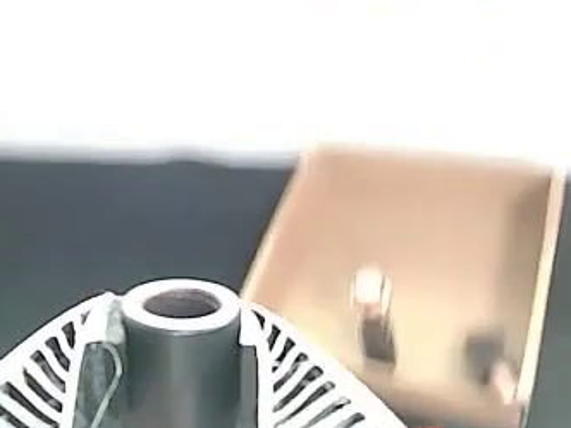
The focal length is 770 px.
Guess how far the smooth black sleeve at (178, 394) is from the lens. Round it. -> roughly 12 cm
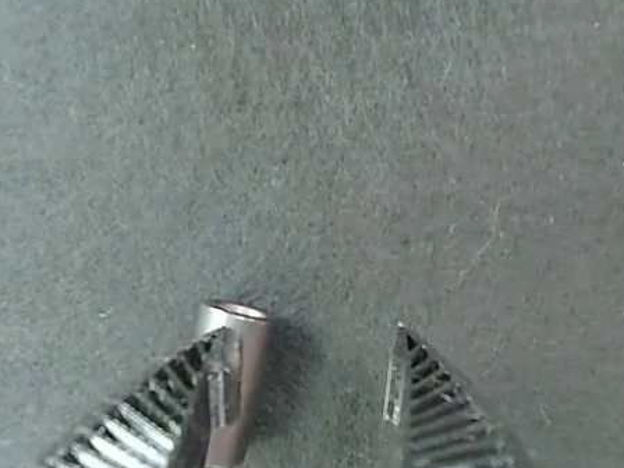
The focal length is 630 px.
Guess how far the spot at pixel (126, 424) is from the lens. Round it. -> roughly 10 cm
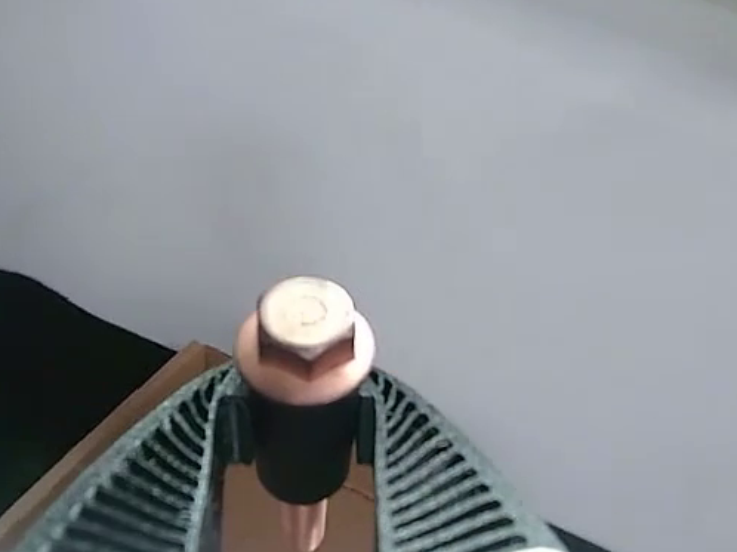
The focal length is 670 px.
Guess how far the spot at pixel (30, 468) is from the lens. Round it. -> roughly 28 cm
